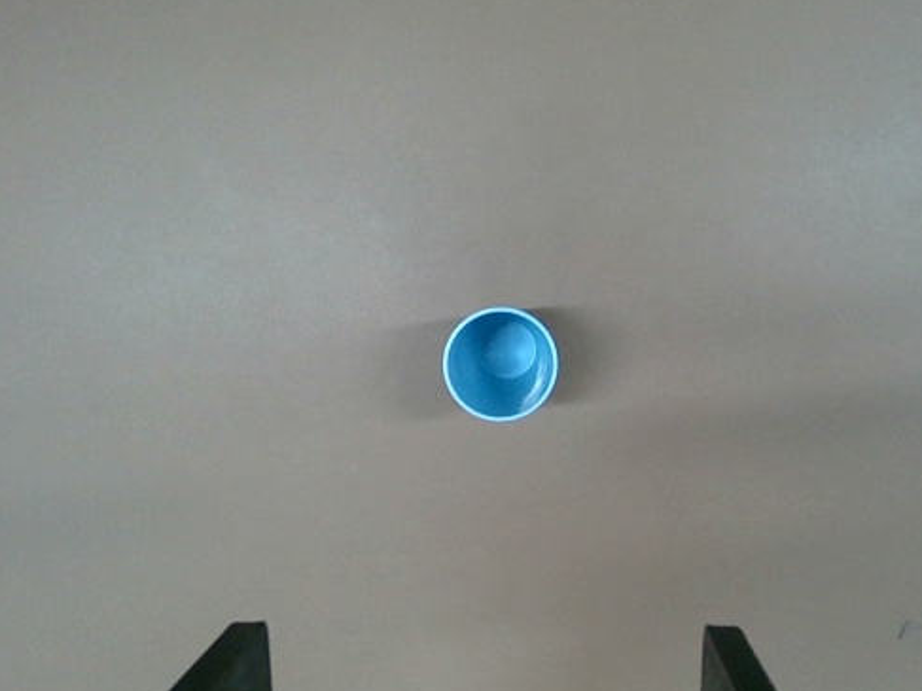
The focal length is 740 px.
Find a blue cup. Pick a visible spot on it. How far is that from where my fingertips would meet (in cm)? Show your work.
Where the fingertips would meet: at (486, 669), depth ≈ 16.4 cm
Blue cup: at (498, 356), depth ≈ 59.0 cm
Forward = object depth − fingertip depth = 59.0 − 16.4 = 42.6 cm
Right of the fingertips ≈ -1.6 cm
Down from the fingertips ≈ -9.1 cm
Total distance = √(forward² + right² + down²) = √(42.6² + (-1.6)² + (-9.1)²) = 43.6 cm
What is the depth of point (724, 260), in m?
0.591
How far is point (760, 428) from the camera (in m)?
0.614
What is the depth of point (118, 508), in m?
0.625
